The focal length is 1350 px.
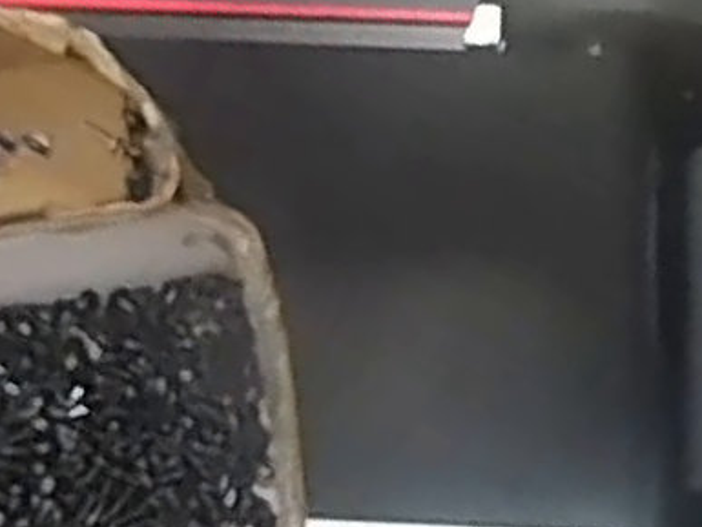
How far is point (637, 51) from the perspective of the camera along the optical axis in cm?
50.9

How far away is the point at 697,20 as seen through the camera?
0.504 meters

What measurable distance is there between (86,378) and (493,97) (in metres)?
0.183

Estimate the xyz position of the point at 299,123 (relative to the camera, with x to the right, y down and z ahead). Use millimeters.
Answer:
(-19, -53, 510)

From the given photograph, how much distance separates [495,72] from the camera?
0.511 meters

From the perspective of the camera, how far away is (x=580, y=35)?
1.669ft

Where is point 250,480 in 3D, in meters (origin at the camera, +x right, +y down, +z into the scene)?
(-0.035, 0.075, 0.467)

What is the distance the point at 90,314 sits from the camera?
0.480m

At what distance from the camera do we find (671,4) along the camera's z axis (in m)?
0.504

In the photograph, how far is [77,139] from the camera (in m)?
0.492

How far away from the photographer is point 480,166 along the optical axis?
1.688 feet

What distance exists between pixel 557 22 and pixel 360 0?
0.245ft

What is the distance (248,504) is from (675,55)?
0.230m

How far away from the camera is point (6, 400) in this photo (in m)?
0.474

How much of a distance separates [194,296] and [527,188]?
0.134 metres

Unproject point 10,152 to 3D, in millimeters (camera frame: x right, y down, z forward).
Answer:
(-123, -40, 492)

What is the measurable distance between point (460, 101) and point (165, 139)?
129 millimetres

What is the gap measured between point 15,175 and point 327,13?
13.0 cm
